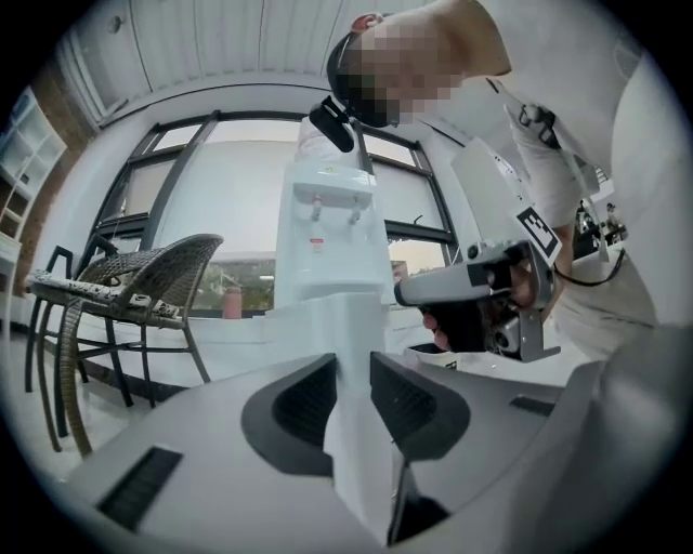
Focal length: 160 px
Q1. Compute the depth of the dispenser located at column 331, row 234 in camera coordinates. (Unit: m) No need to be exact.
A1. about 0.44 m

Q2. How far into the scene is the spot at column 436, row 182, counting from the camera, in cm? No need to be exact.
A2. about 162 cm

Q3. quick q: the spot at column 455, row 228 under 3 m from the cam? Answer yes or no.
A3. yes

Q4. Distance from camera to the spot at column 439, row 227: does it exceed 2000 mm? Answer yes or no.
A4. no

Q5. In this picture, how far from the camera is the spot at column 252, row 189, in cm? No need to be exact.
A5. about 106 cm

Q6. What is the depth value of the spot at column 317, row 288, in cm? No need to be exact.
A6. about 34 cm

